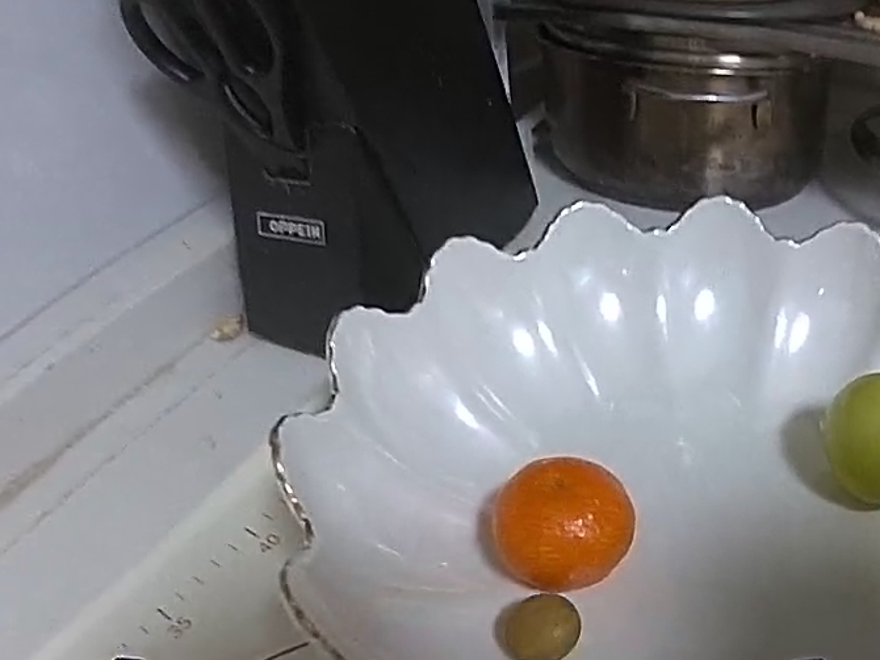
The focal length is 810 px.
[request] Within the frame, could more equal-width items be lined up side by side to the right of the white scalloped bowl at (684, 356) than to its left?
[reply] No
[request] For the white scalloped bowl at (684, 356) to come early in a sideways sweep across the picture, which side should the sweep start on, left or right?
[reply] Right
